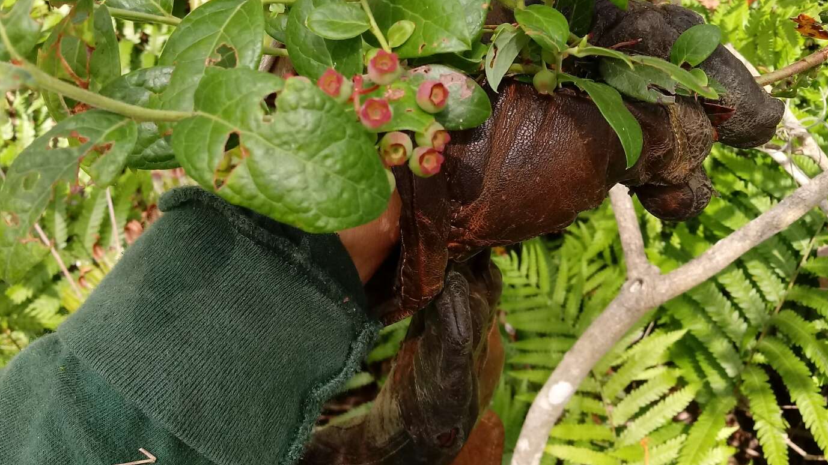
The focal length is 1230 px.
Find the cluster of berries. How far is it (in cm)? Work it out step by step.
Pixel: (381, 112)
Edge pixels: (334, 69), (443, 161)
Size in the image = sqrt((443 - 334)^2 + (161 - 69)^2) = 143 px
Physical size ≈ 4.7 cm
Distance = focal length * physical size / size in the image = 1230 * 4.7 / 143 = 40.4 cm
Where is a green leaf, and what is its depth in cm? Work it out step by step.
Pixel: (282, 151)
Edge pixels: (196, 109), (385, 200)
Size in the image = sqrt((385 - 196)^2 + (200 - 109)^2) = 210 px
Physical size ≈ 6.2 cm
Distance = focal length * physical size / size in the image = 1230 * 6.2 / 210 = 36.3 cm
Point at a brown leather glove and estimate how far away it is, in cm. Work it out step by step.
Pixel: (570, 159)
Edge pixels: (371, 288), (743, 68)
Size in the image = sqrt((743 - 371)^2 + (288 - 68)^2) = 432 px
Physical size ≈ 17.7 cm
Distance = focal length * physical size / size in the image = 1230 * 17.7 / 432 = 50.4 cm
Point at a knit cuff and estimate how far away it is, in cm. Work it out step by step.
Pixel: (226, 330)
Edge pixels: (111, 272), (340, 387)
Size in the image = sqrt((340 - 111)^2 + (387 - 272)^2) = 256 px
Physical size ≈ 10.2 cm
Distance = focal length * physical size / size in the image = 1230 * 10.2 / 256 = 49.0 cm
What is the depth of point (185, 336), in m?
0.474
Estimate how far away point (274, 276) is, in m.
0.498
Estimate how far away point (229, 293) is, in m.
0.488
